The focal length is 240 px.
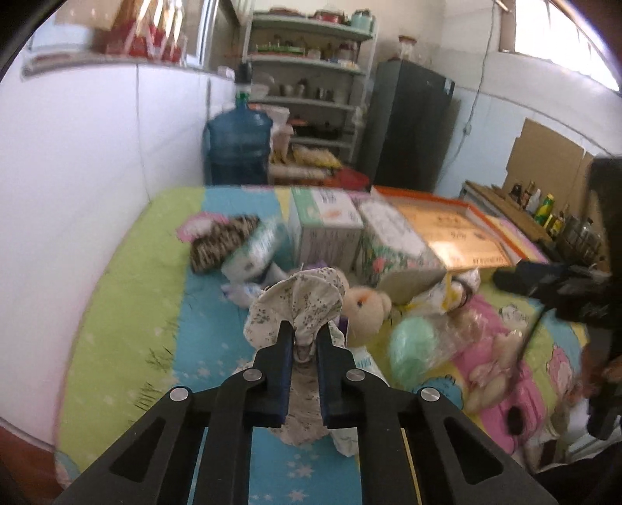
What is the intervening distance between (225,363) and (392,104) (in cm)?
203.5

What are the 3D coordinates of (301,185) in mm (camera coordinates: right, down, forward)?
(-22, -351, 1013)

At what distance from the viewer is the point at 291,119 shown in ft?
5.915

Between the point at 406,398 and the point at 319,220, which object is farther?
the point at 319,220

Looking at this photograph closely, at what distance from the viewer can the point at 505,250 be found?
0.384 meters

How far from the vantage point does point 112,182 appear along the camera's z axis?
246 mm

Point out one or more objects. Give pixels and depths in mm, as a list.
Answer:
- white floral-print cloth (299, 307): 114 mm
- bench (117, 310): 190 mm

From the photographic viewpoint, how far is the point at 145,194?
36.6cm

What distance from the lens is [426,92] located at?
4.552 ft

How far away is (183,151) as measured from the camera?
55.5cm

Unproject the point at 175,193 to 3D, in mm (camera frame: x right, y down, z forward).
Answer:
(-245, -135, 384)

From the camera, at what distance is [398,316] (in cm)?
23.7

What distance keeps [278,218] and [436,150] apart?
2239 millimetres

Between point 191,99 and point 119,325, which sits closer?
point 119,325

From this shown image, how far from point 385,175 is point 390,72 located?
3.115ft

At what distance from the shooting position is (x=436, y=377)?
0.608 feet

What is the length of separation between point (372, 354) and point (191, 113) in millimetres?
781

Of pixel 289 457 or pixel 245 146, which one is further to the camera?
pixel 245 146
